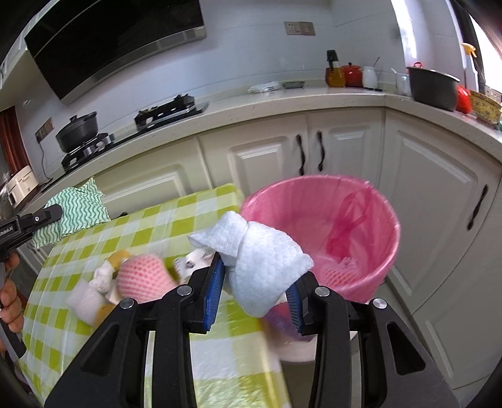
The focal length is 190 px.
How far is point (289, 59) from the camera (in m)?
0.803
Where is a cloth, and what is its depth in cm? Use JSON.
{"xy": [264, 261], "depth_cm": 9.1}
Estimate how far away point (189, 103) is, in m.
0.625
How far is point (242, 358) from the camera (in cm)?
18.2
